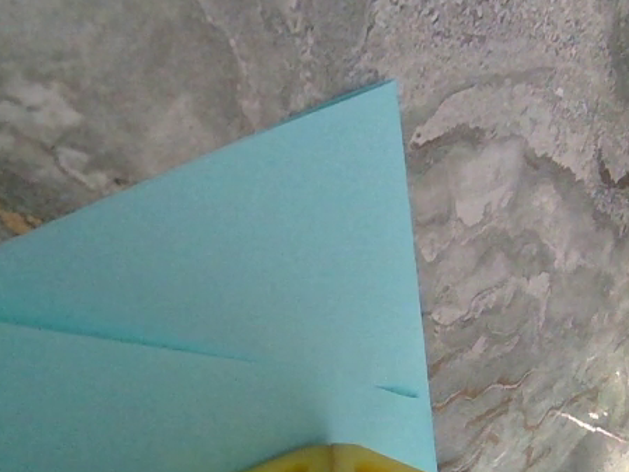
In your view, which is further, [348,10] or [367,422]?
[367,422]

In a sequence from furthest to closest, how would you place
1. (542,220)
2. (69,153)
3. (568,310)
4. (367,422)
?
(568,310)
(542,220)
(367,422)
(69,153)

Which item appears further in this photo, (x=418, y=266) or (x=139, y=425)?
(x=418, y=266)

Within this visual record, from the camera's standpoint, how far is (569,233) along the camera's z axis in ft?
0.47

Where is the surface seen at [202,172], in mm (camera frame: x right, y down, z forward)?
(-13, -7, 63)

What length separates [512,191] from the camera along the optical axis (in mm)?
117

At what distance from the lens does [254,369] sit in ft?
0.24

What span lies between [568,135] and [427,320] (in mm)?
60

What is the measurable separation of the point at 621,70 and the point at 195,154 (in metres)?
0.13

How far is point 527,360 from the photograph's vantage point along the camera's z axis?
144 mm

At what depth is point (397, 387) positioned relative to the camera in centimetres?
9.9

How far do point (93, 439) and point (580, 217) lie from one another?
132mm

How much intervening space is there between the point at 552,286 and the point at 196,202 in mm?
112

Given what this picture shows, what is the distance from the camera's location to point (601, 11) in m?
0.13

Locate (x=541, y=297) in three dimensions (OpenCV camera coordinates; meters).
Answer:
(0.059, 0.016, 0.140)

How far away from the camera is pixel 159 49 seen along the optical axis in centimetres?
5.8

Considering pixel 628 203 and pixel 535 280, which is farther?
pixel 628 203

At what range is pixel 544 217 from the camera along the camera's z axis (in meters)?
0.13

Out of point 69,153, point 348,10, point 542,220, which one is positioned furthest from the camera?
point 542,220

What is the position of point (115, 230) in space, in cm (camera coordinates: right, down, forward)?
(-2.1, -0.1, 5.7)

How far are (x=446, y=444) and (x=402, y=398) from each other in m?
0.03

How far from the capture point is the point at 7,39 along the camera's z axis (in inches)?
1.90

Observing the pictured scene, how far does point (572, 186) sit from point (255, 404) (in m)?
0.10
